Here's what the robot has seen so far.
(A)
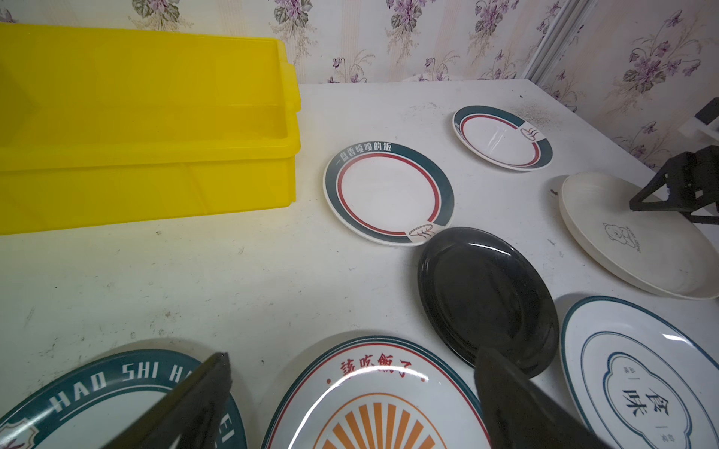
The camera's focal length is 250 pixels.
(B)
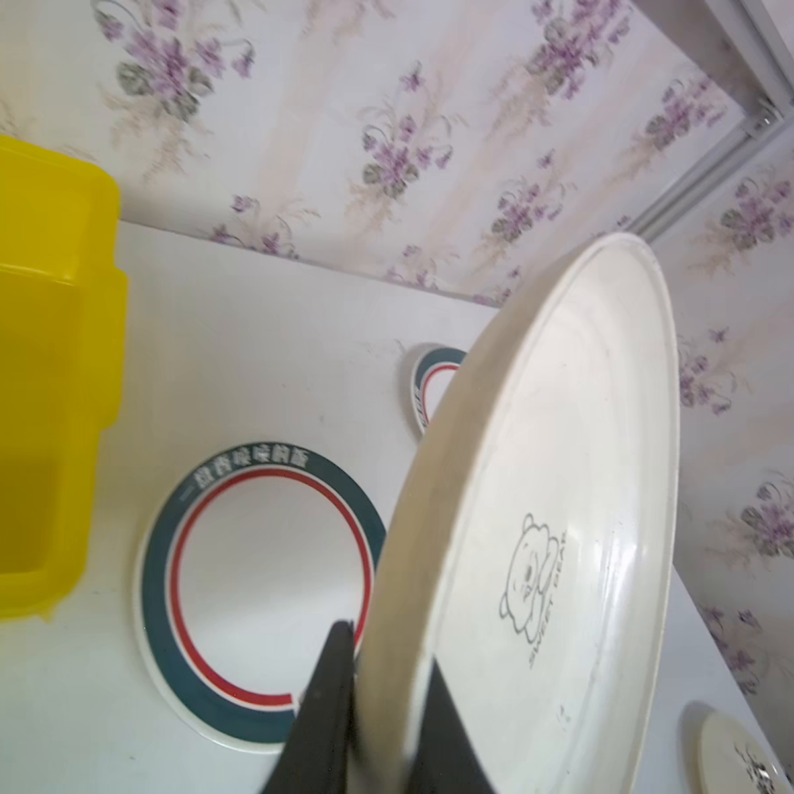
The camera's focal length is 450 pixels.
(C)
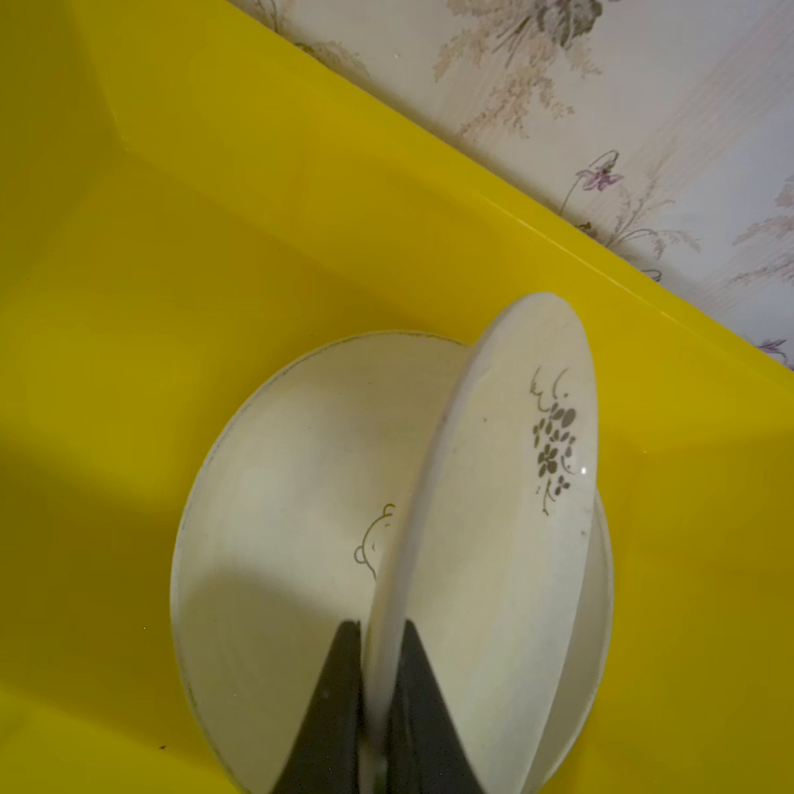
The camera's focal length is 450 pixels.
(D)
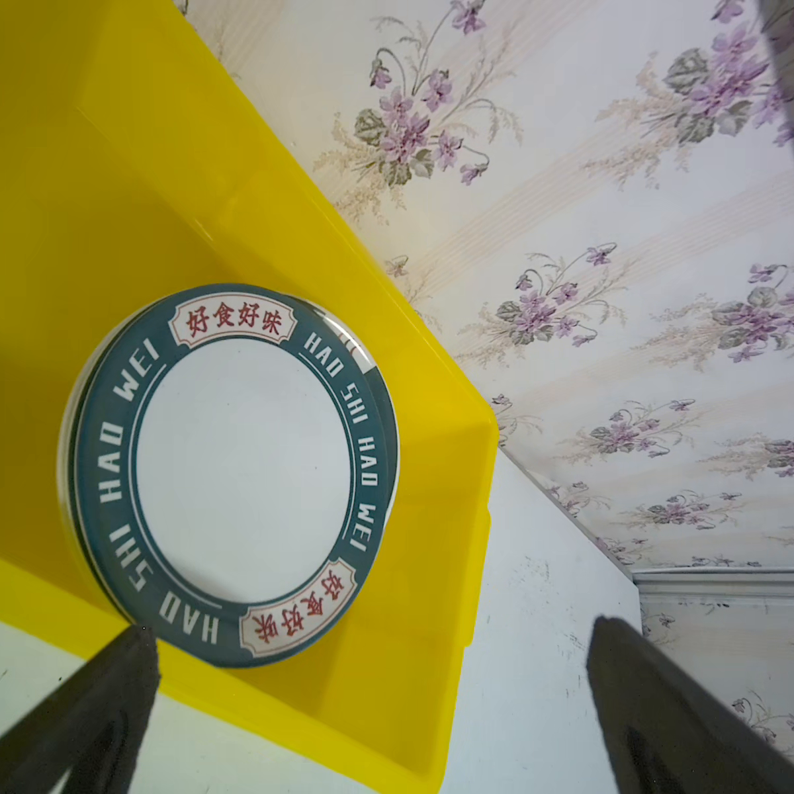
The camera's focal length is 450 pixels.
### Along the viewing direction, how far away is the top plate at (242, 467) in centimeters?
It's roughly 24.2 cm from the lens.

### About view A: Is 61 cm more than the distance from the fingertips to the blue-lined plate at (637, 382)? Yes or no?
Yes.

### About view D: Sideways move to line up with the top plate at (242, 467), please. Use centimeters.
Best guess: 7.1 cm to the left.

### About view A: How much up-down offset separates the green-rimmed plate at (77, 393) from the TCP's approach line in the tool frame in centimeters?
Jog 9.6 cm down.

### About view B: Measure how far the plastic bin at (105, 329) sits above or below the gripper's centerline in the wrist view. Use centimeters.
Around 1.3 cm up, I think.

